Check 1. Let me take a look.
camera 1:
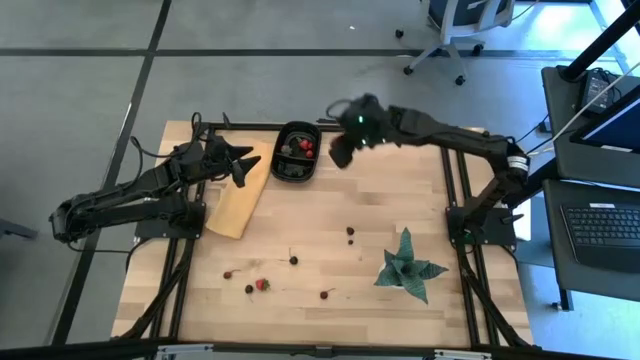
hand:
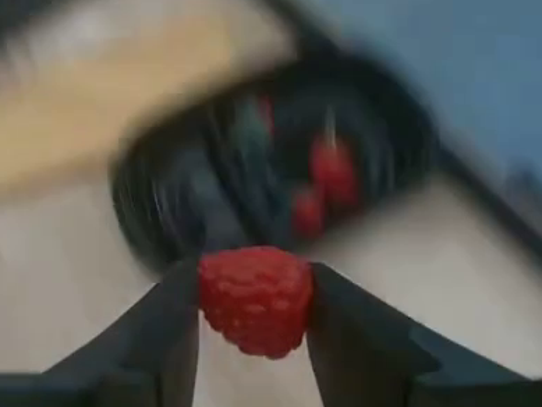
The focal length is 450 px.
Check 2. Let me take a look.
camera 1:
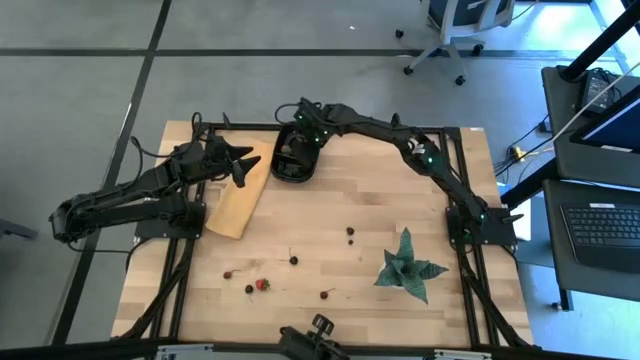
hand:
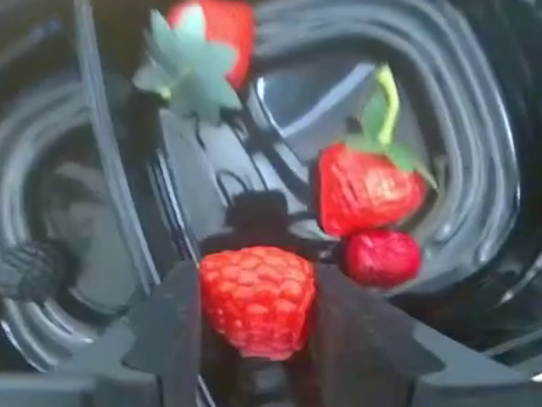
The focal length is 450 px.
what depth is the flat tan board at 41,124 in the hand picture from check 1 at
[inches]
The flat tan board at 41,124 in the hand picture from check 1 sits about 15.3 inches away.
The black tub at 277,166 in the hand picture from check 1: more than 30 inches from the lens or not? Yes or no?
No
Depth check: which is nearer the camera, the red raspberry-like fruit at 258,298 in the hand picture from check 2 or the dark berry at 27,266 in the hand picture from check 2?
The red raspberry-like fruit is the nearer one.
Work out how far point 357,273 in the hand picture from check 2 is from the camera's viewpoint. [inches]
5.5 inches or so.
